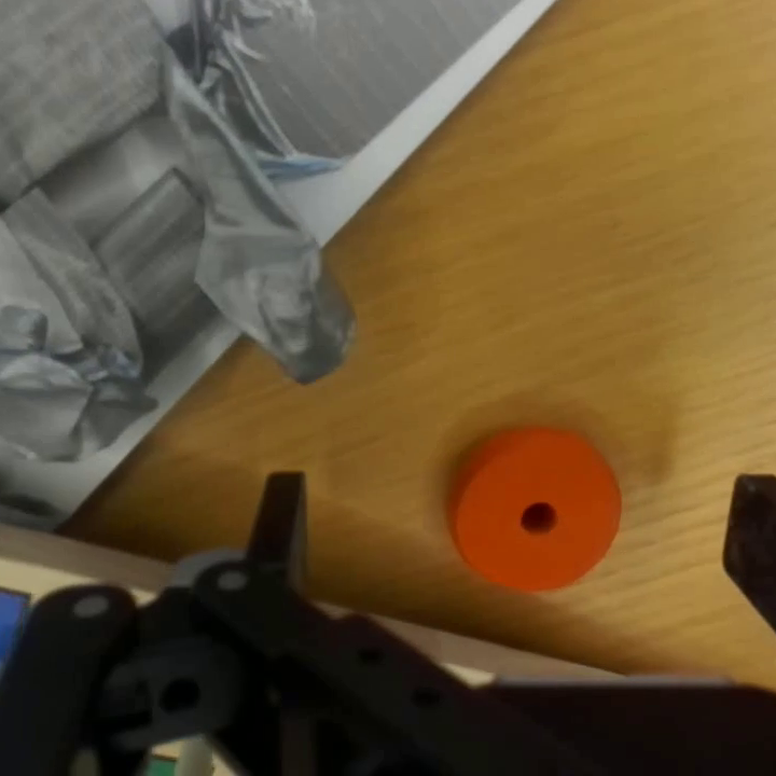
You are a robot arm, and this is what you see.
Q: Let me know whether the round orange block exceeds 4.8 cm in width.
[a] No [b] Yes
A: [a]
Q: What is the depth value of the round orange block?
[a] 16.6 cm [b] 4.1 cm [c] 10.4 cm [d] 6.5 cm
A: [a]
